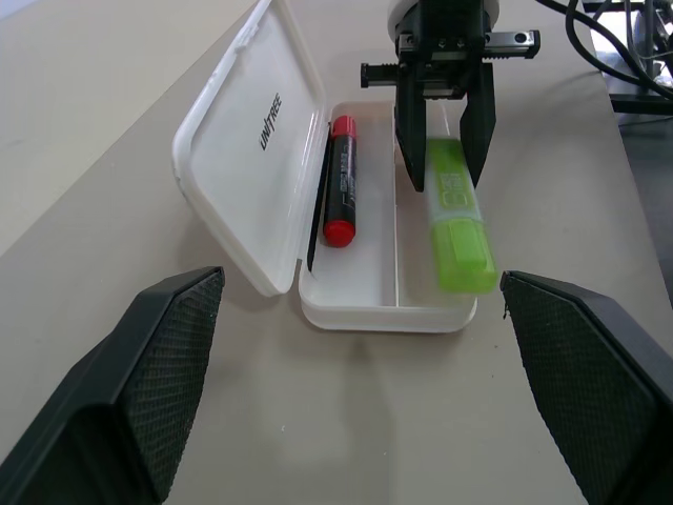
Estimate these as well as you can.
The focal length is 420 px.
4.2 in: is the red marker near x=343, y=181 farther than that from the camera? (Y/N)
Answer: Y
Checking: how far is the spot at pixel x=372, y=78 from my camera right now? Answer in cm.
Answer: 24.6 cm
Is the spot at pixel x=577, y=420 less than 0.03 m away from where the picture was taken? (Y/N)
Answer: N
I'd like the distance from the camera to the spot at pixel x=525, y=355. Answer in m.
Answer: 0.092 m
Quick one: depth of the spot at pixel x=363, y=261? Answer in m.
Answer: 0.216 m
